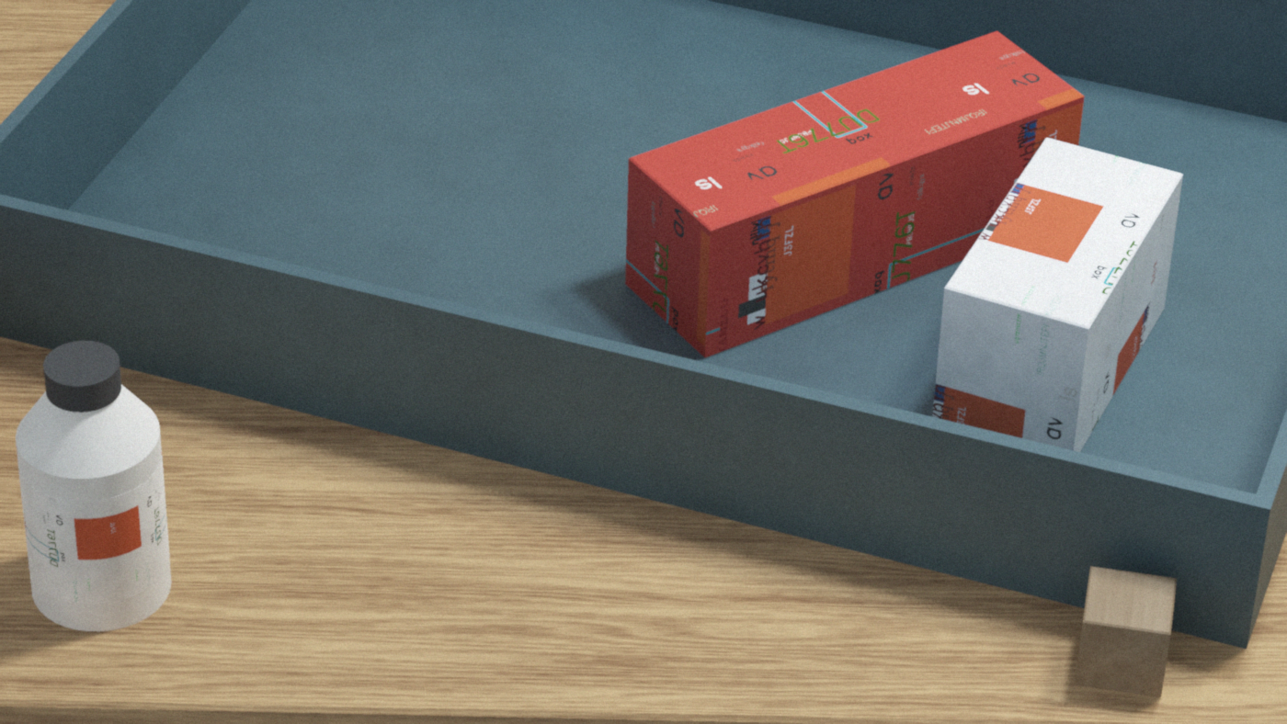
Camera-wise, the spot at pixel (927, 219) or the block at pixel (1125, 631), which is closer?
The block at pixel (1125, 631) is closer.
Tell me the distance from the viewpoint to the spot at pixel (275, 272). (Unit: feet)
About 5.0 ft from the camera.
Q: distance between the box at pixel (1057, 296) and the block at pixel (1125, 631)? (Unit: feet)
It's about 0.6 ft.
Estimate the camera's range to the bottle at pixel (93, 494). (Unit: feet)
Approximately 4.6 ft.
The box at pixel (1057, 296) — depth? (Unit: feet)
5.0 ft.
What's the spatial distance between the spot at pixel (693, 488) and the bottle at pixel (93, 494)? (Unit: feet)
That's roughly 0.9 ft.
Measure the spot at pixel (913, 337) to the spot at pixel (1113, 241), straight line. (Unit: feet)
Around 0.4 ft, point to point.
